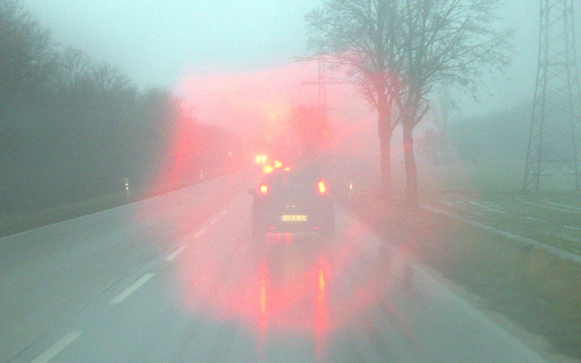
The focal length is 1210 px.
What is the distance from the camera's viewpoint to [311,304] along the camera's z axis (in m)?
23.1

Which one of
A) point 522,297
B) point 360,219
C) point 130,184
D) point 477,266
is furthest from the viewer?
point 130,184

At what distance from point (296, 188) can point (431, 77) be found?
858 inches

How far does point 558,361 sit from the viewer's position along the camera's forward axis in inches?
392

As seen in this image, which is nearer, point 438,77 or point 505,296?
point 505,296

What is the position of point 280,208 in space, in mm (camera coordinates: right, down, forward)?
(-192, 506, 22969)

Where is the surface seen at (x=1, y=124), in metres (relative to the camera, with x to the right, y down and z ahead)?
(-11.12, -2.19, 46.57)

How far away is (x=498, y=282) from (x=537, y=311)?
2848 millimetres

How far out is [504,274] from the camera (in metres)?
16.2

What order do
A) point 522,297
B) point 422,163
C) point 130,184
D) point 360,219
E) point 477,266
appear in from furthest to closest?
1. point 130,184
2. point 422,163
3. point 360,219
4. point 477,266
5. point 522,297

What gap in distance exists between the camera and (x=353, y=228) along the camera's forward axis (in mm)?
22865

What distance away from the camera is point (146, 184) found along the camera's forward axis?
51.3 metres

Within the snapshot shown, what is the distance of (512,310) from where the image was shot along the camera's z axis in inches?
534

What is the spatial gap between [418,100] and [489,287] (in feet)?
94.1

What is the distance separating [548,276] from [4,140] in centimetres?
3490

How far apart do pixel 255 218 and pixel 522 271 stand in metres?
7.13

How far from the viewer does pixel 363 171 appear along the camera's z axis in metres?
51.2

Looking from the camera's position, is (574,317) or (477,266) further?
(477,266)

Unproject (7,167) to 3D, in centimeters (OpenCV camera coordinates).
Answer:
(-1049, -50, 4492)

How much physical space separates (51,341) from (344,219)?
41.9ft

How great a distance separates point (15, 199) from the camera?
1796 inches

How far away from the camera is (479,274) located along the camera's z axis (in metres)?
16.5

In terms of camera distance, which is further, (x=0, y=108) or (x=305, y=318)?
(x=0, y=108)
